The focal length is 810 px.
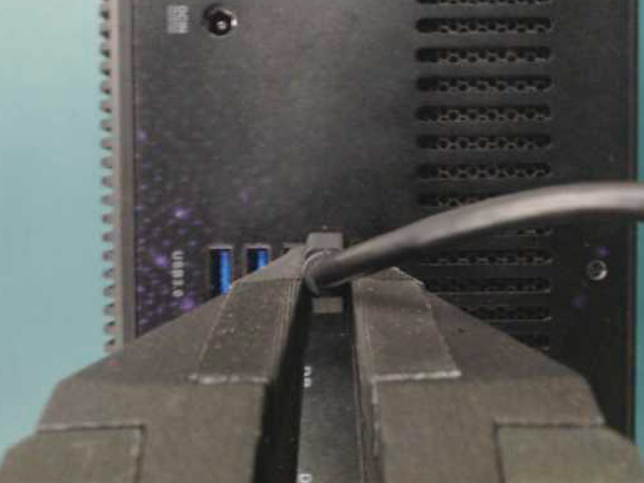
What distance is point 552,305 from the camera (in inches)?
6.78

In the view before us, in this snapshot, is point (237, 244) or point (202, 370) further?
point (237, 244)

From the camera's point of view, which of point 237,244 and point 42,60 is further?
point 42,60

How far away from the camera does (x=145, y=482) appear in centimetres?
8.0

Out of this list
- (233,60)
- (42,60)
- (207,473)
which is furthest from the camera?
(42,60)

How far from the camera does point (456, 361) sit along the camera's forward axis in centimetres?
10.0

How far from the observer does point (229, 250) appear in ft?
0.569

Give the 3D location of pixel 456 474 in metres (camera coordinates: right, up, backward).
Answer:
(0.013, -0.023, -0.080)

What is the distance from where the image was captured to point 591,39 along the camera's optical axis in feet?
0.553

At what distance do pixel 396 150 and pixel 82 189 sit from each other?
0.637 ft

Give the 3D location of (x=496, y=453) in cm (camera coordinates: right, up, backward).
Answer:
(1.8, -2.2, -8.2)

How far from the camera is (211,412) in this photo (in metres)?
0.089

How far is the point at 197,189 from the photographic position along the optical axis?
0.172 meters

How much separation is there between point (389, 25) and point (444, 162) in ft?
0.101

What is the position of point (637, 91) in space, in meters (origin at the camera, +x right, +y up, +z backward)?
(0.066, 0.032, -0.170)

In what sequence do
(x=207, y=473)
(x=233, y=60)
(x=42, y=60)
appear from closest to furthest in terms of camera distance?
(x=207, y=473) → (x=233, y=60) → (x=42, y=60)

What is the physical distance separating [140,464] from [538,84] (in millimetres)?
124

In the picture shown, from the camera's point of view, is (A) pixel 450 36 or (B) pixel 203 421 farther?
(A) pixel 450 36

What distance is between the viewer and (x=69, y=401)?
9.1 cm

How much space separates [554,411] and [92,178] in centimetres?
27.2

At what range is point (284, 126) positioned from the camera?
171 mm

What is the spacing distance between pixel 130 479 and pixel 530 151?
118 millimetres

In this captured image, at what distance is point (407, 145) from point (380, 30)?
2.4 cm
